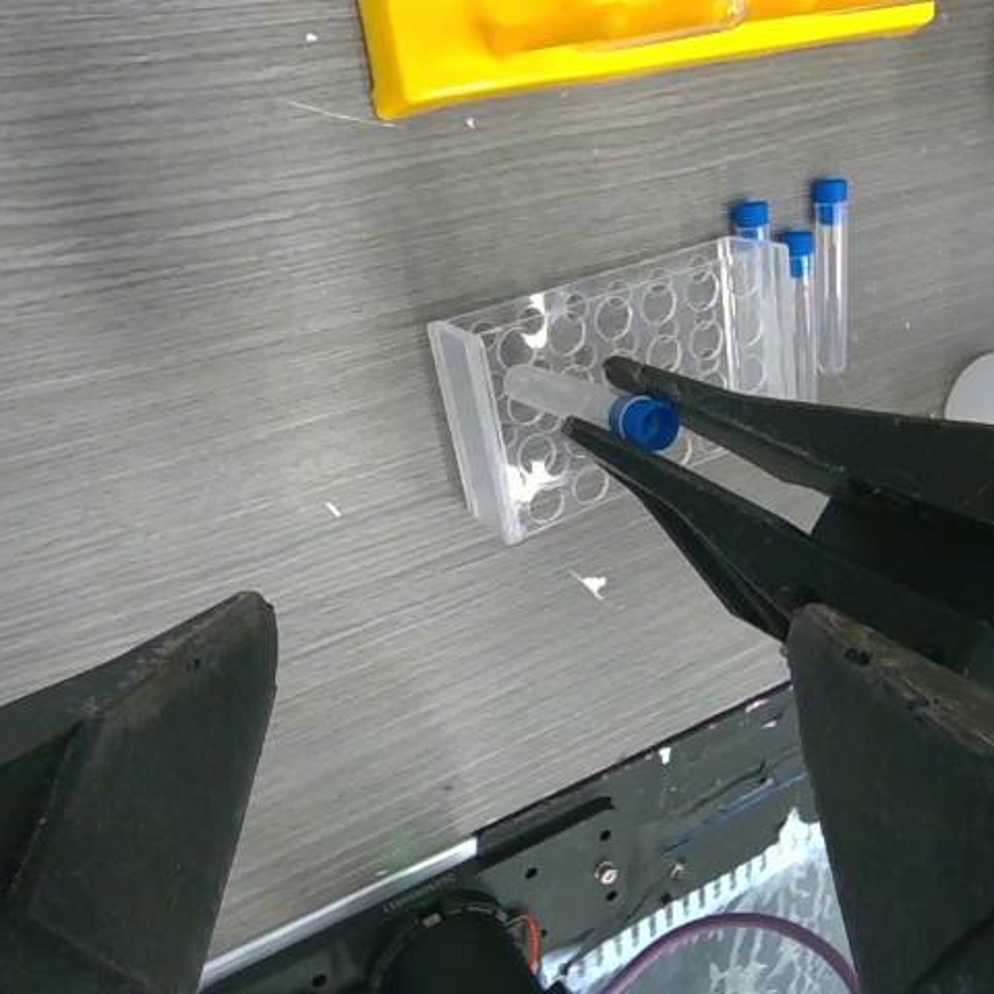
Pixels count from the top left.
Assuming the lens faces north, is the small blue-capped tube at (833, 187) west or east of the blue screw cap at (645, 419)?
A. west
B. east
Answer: B.
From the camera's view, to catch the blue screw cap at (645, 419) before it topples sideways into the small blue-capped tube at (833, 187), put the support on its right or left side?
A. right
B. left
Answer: A.
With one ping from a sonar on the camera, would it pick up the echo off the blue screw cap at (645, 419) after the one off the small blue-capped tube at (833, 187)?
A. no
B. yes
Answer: A.
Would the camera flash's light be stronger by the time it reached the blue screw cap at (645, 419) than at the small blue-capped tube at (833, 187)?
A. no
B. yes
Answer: B.
